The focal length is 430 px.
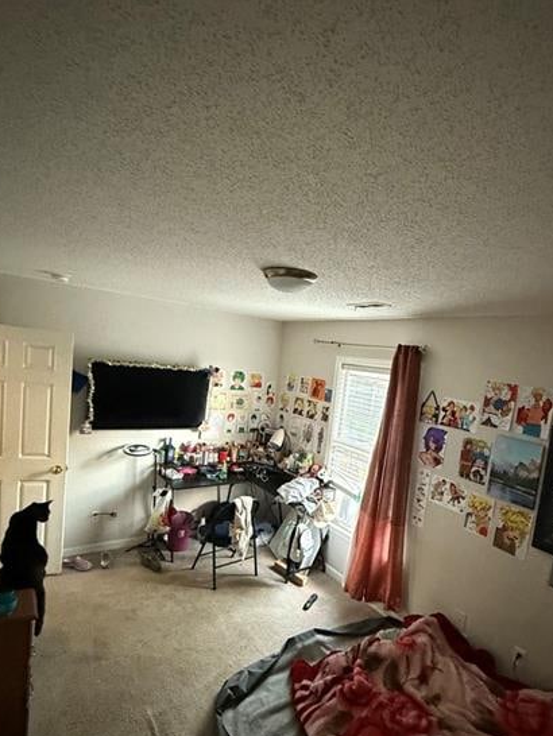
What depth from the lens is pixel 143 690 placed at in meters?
2.30

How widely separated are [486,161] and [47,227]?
1.65 metres

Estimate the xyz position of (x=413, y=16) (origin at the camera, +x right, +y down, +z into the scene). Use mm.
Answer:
(175, -437, 583)

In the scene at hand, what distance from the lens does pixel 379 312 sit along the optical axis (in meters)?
3.16

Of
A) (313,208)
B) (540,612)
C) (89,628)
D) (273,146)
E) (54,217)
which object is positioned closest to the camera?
(273,146)

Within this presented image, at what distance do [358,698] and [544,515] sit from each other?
1.39 metres

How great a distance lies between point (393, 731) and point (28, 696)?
173 centimetres

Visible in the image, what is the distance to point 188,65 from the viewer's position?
2.45 ft

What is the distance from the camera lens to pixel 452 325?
2946mm

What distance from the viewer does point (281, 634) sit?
287 centimetres

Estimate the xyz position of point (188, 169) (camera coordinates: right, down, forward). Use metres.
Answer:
(-0.21, -0.47, 1.12)

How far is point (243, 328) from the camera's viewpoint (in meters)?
4.53

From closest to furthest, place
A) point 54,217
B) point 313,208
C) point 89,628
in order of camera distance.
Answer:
point 313,208
point 54,217
point 89,628

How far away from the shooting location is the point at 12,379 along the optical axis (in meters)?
3.30

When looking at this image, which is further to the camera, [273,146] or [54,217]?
[54,217]

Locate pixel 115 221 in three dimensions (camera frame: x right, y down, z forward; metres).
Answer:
(-0.57, -0.51, 1.66)

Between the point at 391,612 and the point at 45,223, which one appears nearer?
the point at 45,223

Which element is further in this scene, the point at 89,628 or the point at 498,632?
the point at 89,628

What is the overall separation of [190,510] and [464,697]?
295cm

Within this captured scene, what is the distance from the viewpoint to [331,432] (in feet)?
13.1

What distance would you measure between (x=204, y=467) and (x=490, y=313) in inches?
114

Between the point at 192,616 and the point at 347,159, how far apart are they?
313 cm

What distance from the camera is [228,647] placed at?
2702 millimetres
